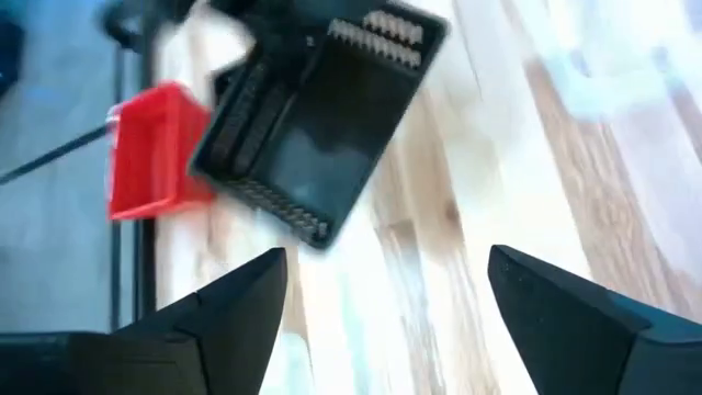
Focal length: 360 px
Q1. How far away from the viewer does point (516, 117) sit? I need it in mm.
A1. 322 millimetres.

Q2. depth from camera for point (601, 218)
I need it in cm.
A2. 28.0 centimetres.

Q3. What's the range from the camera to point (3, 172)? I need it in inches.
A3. 103.7 inches.

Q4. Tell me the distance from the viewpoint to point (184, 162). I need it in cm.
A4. 41.6 centimetres.

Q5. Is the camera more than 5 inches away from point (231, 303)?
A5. No.

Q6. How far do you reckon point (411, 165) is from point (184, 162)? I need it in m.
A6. 0.264 metres.

